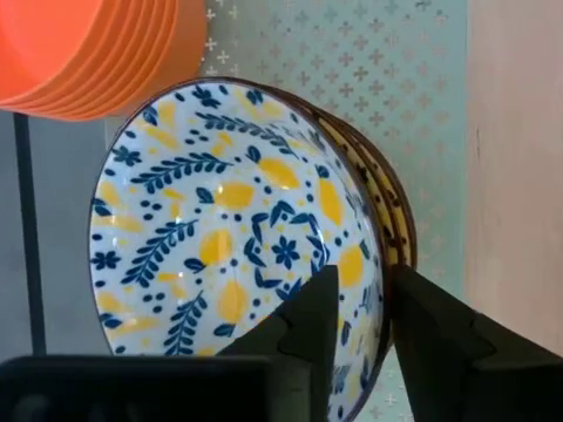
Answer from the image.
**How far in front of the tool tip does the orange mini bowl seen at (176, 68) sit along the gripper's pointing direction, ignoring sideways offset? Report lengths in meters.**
The orange mini bowl seen at (176, 68) is 0.131 meters ahead.

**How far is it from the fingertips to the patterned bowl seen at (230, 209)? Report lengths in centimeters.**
About 7.4 centimeters straight-line.

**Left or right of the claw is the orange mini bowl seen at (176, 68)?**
Going by the photo, left.

